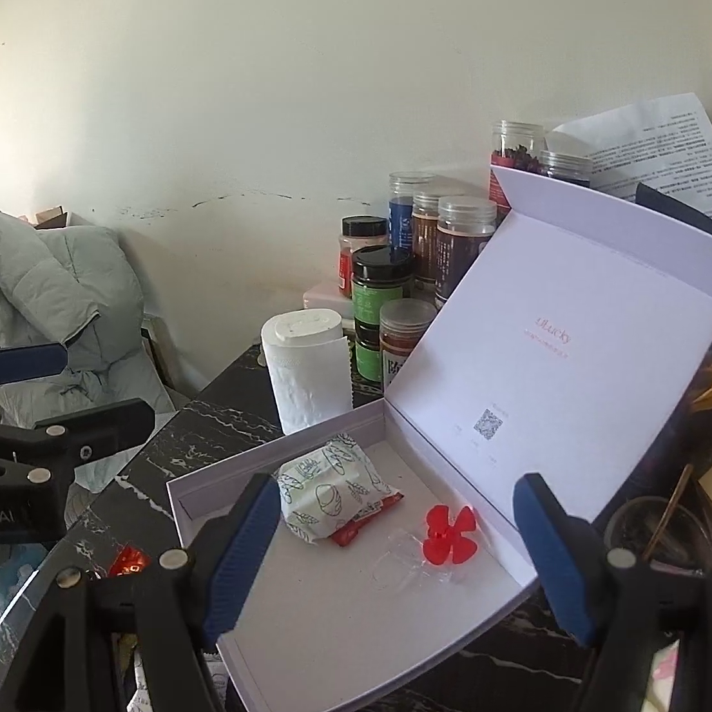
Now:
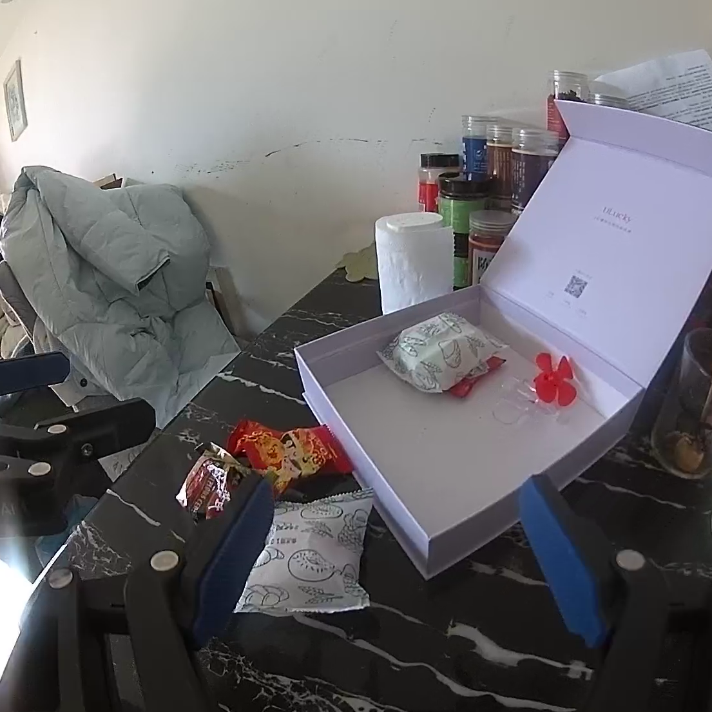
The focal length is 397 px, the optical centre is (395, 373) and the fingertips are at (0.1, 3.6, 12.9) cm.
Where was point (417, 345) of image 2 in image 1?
[293, 487]
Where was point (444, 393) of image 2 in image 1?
[323, 541]
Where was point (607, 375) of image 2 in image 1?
[512, 539]
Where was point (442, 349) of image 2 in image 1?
[319, 496]
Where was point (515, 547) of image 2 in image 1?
out of view
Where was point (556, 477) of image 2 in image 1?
[434, 656]
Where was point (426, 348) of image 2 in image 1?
[302, 493]
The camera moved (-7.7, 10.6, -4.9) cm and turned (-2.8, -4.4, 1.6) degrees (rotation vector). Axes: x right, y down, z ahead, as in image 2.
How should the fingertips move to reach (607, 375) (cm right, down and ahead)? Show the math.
In image 1: (512, 539)
Lens distortion: too large to triangulate
Estimated depth: about 31.8 cm
Right of the camera: about 18.8 cm
Down from the camera: about 0.2 cm
Offset = (right, down, depth) - fingertips = (18.8, 0.2, 31.8) - (0.1, 3.6, 12.9) = (18.7, -3.4, 18.9) cm
Would closing now pinch that exact spot? no
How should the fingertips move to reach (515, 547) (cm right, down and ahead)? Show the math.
In image 1: out of view, so can't triangulate
Estimated depth: about 25.4 cm
Right of the camera: about 8.5 cm
Down from the camera: about 12.4 cm
Offset = (right, down, depth) - fingertips = (8.5, 12.4, 25.4) - (0.1, 3.6, 12.9) = (8.4, 8.8, 12.5) cm
Would closing now pinch that exact spot? no
